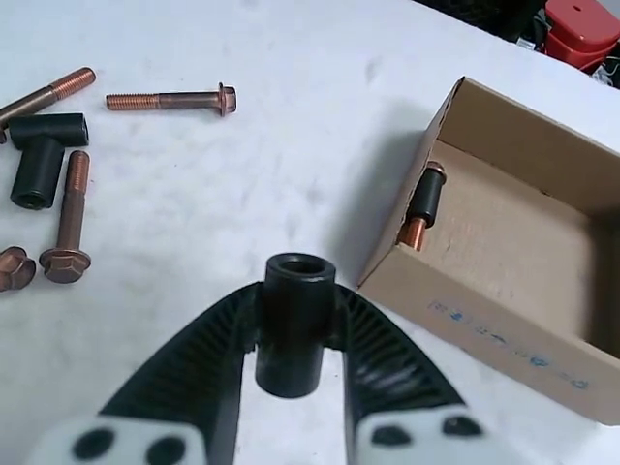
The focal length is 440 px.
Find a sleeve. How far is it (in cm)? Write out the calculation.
Pixel: (294, 334)
Opposite edges: (292, 398), (301, 254)
Size in pixels = √((301 - 292)² + (398 - 254)²) = 144 px
True size ≈ 4.1 cm
Distance from the camera = focal length · true size / size in pixels = 440 · 4.1 / 144 = 12.5 cm
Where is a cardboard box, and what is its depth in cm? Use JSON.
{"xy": [504, 330], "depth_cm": 18.7}
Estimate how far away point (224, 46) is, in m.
0.29
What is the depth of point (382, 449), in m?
0.07
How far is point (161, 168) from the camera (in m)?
0.23
